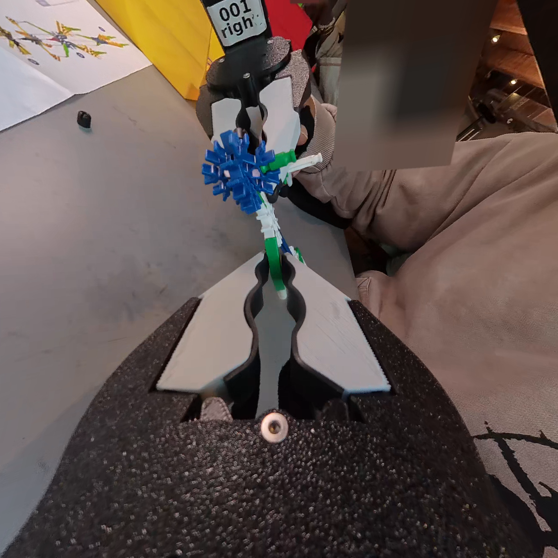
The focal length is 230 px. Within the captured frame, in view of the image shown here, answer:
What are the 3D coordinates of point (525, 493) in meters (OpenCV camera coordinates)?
(0.193, 0.169, 0.184)

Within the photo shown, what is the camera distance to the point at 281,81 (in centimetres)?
17.3

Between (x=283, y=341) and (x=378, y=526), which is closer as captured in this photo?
(x=378, y=526)

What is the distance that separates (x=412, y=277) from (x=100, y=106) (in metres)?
0.414

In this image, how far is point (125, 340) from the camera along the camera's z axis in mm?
142

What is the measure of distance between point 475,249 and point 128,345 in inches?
14.88

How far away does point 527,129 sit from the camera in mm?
4313

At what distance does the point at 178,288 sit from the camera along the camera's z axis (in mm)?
182

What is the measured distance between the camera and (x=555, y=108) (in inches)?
128.07

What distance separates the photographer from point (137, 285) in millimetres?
163

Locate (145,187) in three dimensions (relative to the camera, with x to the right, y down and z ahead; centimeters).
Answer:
(-12.0, -8.3, 21.1)

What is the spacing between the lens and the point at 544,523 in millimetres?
172

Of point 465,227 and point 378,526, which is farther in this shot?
point 465,227

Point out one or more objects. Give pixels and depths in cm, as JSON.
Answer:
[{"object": "white instruction sheet", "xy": [45, 60], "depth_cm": 21.0}, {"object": "yellow bin", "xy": [169, 39], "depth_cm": 29.5}, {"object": "grey table", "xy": [90, 241], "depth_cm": 15.8}, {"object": "green rod", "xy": [275, 268], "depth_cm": 13.2}, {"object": "white connector", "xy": [268, 220], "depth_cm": 12.5}]

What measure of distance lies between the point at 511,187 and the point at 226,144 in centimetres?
37.5

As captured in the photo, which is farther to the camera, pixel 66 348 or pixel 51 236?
pixel 51 236

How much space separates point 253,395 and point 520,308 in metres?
0.279

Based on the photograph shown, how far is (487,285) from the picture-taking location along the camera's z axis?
0.873 feet
